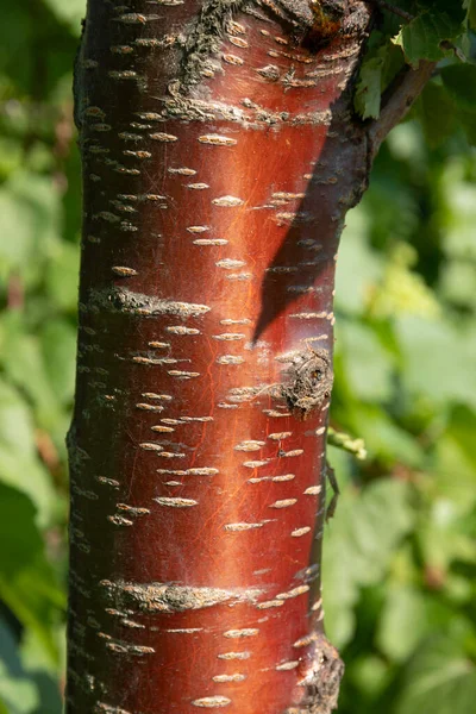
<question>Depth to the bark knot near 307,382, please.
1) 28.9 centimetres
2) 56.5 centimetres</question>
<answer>2</answer>
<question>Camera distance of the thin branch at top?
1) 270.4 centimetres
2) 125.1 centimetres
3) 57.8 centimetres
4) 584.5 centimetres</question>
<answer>3</answer>
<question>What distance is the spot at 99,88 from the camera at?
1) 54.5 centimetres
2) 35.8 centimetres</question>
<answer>1</answer>
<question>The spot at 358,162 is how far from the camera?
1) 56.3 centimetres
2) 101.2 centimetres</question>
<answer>1</answer>
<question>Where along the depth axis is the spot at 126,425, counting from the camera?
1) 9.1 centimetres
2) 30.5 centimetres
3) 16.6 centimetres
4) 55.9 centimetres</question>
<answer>4</answer>
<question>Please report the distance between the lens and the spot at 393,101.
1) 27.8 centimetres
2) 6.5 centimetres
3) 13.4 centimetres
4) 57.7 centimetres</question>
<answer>4</answer>
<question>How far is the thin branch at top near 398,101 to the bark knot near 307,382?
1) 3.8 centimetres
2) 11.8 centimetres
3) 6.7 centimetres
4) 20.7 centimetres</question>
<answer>2</answer>
